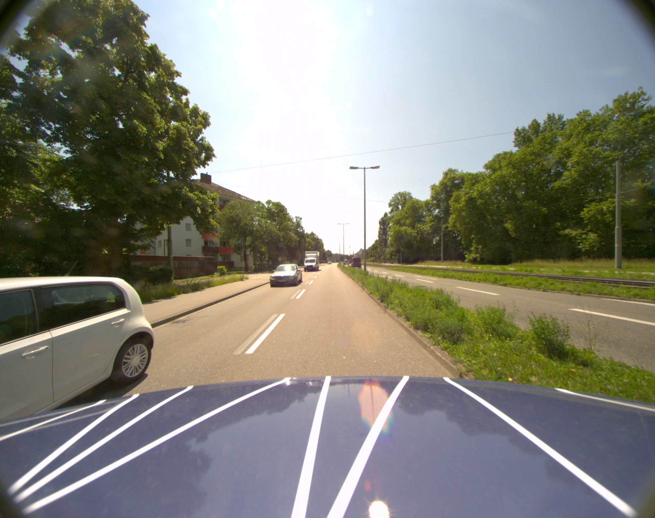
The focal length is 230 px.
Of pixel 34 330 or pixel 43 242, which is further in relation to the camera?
pixel 43 242

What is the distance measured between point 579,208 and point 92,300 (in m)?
53.6

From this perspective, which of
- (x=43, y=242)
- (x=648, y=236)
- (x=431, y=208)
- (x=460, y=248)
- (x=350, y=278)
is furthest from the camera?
(x=431, y=208)

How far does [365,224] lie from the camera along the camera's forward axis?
17745 millimetres

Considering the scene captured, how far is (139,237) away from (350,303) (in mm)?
15184

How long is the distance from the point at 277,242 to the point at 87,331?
39.5m

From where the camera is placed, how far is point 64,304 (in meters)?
2.60

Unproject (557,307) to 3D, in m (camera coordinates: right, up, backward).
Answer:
(7.72, -1.56, -7.77)

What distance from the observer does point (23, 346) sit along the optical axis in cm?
223

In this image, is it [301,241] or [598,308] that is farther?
[301,241]

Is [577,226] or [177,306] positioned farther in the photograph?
[577,226]

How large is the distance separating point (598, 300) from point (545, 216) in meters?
35.5

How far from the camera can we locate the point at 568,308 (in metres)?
7.64

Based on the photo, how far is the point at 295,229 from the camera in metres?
59.8

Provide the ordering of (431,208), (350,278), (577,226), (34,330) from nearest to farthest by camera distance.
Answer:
(34,330)
(350,278)
(577,226)
(431,208)

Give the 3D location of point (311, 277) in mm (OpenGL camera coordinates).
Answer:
(-1771, -1615, -23739)

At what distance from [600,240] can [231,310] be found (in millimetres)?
43441

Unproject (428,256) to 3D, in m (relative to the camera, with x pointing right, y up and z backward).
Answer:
(27.88, 1.54, -64.03)

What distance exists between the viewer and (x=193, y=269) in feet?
81.0

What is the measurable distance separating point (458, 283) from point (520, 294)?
5.49m

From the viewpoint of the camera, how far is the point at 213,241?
1693 inches

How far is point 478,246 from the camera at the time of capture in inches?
1770

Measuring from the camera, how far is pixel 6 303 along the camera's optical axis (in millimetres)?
2072
